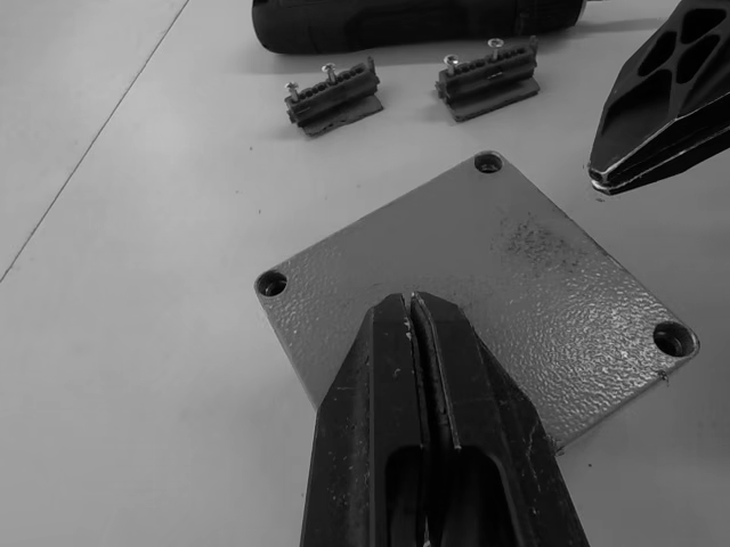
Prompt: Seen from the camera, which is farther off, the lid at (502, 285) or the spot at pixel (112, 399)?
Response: The spot at pixel (112, 399).

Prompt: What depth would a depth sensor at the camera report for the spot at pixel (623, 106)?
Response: 10.4 centimeters.

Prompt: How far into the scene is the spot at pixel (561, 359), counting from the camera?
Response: 9.7 centimeters.

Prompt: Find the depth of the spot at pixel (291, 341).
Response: 11.1 centimeters.

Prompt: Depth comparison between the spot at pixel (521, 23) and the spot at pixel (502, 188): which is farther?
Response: The spot at pixel (521, 23).

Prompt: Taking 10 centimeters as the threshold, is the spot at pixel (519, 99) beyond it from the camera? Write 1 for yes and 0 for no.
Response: 1

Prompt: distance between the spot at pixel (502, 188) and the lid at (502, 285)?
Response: 3.2 centimeters.

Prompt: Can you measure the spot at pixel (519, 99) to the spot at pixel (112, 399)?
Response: 20.7 centimeters.

